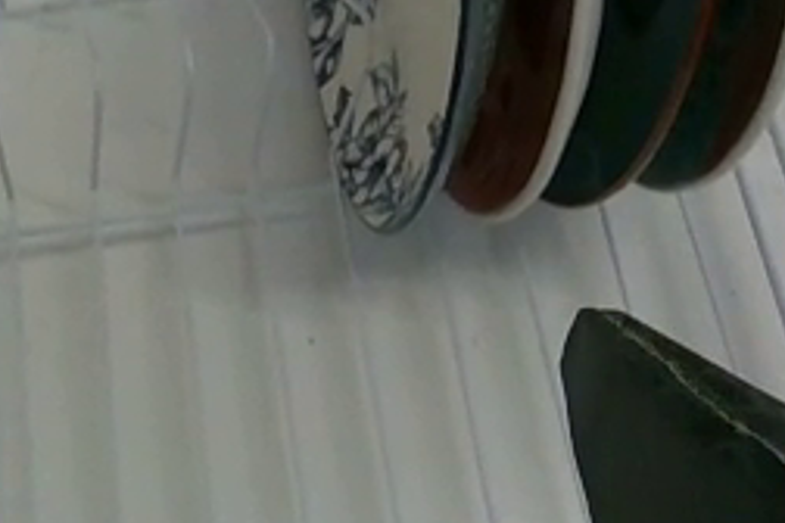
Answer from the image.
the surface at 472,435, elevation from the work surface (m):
0.000
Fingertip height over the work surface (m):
0.276
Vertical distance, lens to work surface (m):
0.417
